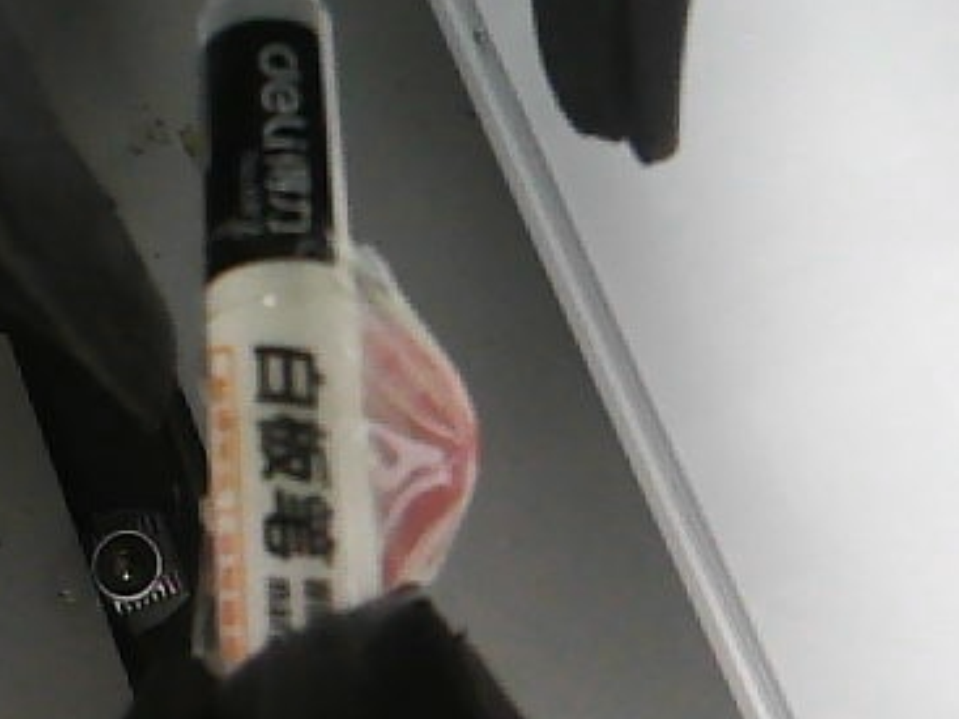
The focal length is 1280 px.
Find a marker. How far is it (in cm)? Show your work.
Pixel: (275, 325)
Opposite edges: (205, 251), (354, 250)
Size in pixels = sqrt((354 - 205)^2 + (251 - 250)^2) = 149 px
Actual size ≈ 1.6 cm
Distance from the camera = focal length * actual size / size in pixels = 1280 * 1.6 / 149 = 13.7 cm
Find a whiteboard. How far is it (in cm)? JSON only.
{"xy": [934, 325], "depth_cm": 32.6}
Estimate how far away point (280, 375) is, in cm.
12.6
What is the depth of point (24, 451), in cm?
92.0
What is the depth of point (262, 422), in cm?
12.4
